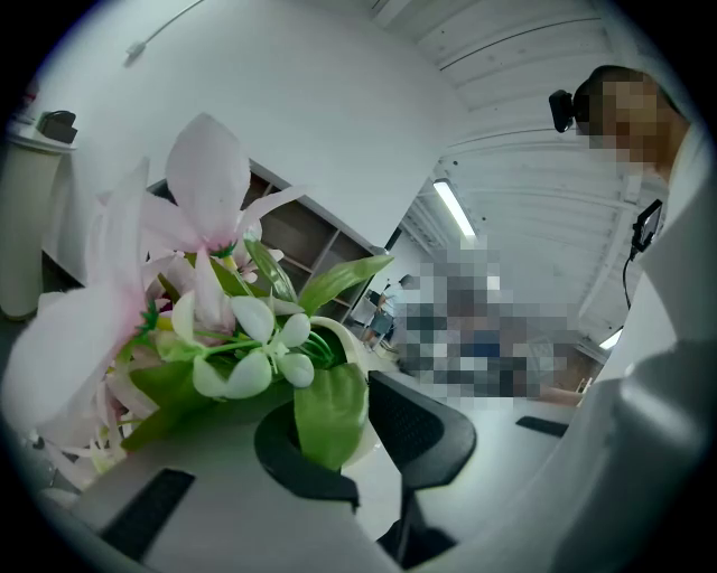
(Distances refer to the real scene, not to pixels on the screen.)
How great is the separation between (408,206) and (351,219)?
15.64 inches

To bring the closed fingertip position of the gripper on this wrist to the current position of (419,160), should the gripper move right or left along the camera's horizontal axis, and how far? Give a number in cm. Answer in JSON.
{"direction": "right", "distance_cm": 37.7}

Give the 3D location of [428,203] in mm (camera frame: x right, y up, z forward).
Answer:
(1221, 1467, 2646)

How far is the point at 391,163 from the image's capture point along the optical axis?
32.29 inches

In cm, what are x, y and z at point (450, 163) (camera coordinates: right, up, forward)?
(116.7, 155.9, 169.9)

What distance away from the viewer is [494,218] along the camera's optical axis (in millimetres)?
2013

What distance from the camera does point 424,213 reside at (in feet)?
9.507

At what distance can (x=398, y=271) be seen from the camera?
408.1 cm

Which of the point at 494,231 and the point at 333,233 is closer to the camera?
the point at 333,233

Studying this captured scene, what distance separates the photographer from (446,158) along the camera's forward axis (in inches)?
65.50

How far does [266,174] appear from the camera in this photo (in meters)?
0.519

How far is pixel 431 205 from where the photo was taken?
8.736 feet

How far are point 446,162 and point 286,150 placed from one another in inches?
81.84

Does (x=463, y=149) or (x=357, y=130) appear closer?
(x=357, y=130)

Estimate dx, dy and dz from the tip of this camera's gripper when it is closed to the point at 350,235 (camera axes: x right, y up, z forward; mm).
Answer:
(-44, 278, 604)

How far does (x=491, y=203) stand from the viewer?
181.5 cm

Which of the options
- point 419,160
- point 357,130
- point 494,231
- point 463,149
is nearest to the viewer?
point 357,130

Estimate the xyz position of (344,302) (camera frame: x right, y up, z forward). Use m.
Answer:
(-0.067, -0.076, 0.816)

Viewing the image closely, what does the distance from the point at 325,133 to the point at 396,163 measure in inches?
16.60

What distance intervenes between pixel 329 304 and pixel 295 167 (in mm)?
711

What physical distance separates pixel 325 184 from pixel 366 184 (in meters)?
0.224

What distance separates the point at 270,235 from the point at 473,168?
2299 mm

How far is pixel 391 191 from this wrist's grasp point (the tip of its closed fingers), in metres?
0.989

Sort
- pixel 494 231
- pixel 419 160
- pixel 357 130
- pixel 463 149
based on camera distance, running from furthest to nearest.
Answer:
pixel 494 231 → pixel 463 149 → pixel 419 160 → pixel 357 130

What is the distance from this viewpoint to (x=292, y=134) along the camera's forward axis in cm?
57.6

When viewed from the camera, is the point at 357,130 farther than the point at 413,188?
No
